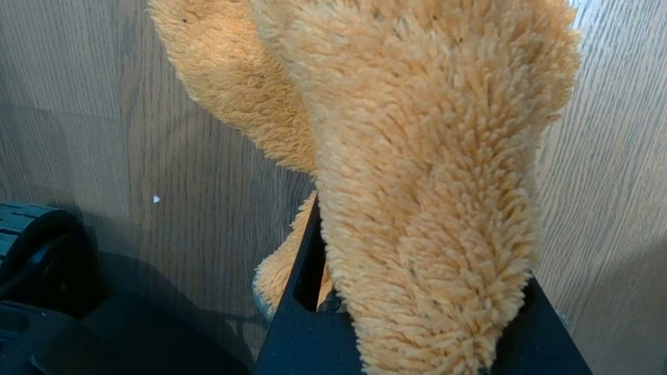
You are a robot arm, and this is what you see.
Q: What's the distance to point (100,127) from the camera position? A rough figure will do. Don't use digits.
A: Forty-six centimetres.
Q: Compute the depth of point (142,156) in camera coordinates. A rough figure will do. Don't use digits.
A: Forty-seven centimetres.
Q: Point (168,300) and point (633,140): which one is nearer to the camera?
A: Point (633,140).
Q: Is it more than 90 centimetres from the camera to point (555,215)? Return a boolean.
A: False
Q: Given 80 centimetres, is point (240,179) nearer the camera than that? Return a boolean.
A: True
